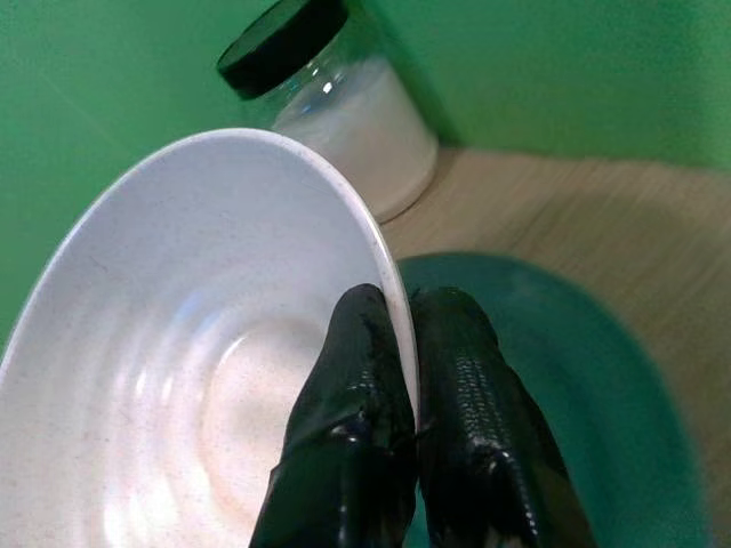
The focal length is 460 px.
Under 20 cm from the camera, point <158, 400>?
yes
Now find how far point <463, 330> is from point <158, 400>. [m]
The distance is about 0.137 m.
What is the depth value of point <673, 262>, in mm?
I'd say 206 mm.
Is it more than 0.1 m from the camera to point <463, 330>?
no
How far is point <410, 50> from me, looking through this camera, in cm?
I'd say 29.4 cm.
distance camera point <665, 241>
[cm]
Point <665, 241> sits about 21.3 cm away.
